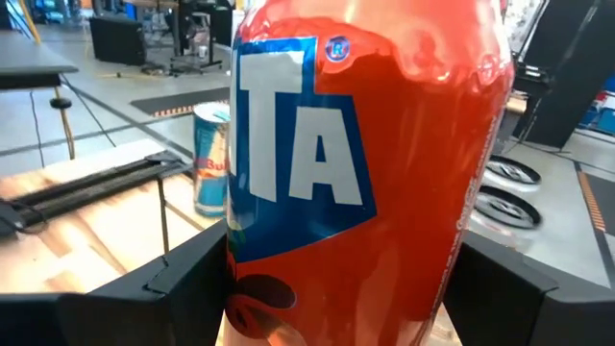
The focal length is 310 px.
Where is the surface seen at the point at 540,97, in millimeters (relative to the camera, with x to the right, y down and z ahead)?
(2018, -664, 2621)

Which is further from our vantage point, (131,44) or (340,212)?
(131,44)

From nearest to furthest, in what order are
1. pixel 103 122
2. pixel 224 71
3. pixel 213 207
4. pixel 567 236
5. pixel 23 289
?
pixel 213 207
pixel 23 289
pixel 567 236
pixel 103 122
pixel 224 71

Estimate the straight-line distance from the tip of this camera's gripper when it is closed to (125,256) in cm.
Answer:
50.8

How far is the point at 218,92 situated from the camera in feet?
12.741

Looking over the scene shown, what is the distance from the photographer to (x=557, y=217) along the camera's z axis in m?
2.600

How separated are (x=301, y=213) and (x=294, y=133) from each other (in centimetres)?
1.6

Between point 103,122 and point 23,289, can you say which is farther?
point 103,122

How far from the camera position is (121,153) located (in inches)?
30.21

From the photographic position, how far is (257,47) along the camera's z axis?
0.200 ft

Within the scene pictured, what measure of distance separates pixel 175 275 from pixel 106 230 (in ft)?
1.907

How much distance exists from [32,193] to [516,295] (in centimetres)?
73.7

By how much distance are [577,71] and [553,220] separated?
6.747 feet

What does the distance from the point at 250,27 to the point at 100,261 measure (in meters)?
0.546

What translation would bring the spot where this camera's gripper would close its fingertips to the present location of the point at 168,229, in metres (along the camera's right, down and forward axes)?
(-0.261, 0.081, 0.463)

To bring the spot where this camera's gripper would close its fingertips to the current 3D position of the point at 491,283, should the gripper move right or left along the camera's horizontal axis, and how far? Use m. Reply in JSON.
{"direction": "right", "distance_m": 0.033}

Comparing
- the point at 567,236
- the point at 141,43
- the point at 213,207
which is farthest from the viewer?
the point at 141,43

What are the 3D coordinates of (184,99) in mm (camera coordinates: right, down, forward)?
(-1334, -847, 3459)

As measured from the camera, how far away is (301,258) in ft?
0.217

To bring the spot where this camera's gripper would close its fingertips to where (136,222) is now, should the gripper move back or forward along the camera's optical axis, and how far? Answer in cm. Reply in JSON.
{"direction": "forward", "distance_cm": 46.4}

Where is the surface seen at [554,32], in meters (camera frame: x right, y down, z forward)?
(2.933, -1.674, 3.590)

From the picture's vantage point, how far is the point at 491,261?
0.072 metres

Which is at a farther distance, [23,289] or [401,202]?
[23,289]

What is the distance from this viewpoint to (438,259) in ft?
0.227

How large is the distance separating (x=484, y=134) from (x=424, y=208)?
0.019m

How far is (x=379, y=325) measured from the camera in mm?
70

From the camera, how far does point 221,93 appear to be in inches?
152.12
